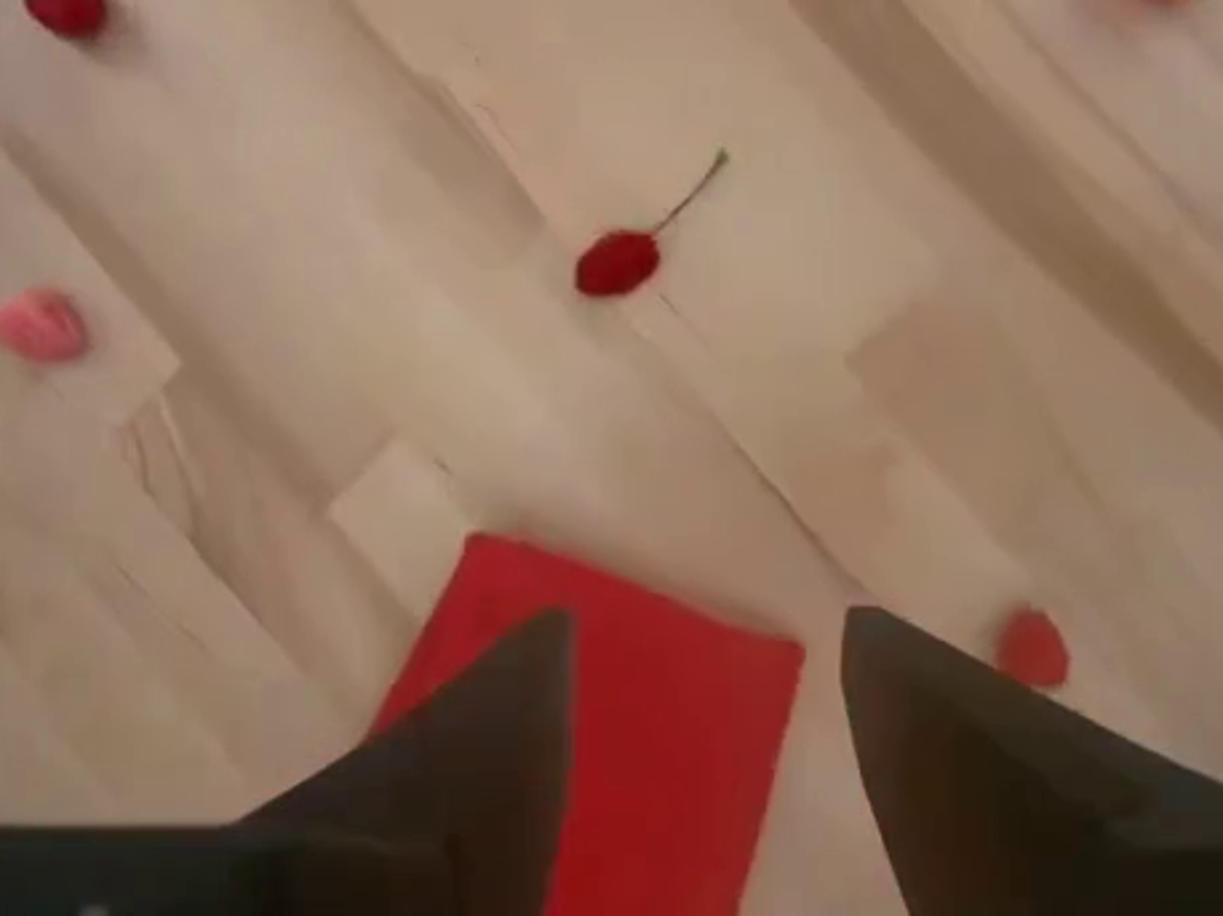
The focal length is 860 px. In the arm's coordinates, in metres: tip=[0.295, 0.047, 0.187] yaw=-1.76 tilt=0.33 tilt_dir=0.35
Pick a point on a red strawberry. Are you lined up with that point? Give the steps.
Red strawberry: pixel (1034, 650)
Spot straight below the gripper: (766, 495)
Gap right in the image ≈ 0.094 m
Gap up in the image ≈ -0.053 m
Image right, in the arm's axes = (cos(yaw), sin(yaw)) = (cos(-1.76), sin(-1.76)) = (-0.188, -0.982)
Image up, in the arm's axes = (-sin(yaw), cos(yaw)) = (0.982, -0.188)
Move = gap right × image right + gap up × image up = 0.094 × (-0.188, -0.982) + (-0.053) × (0.982, -0.188) = (-0.070, -0.082) m
Target = tip + move = (0.295, 0.047) + (-0.070, -0.082) = (0.225, -0.035) m
Length of the move = √((-0.070)² + (-0.082)²) = 0.108 m
Lined up (within 0.02 m)? 0.108 ≥ 0.02, so no
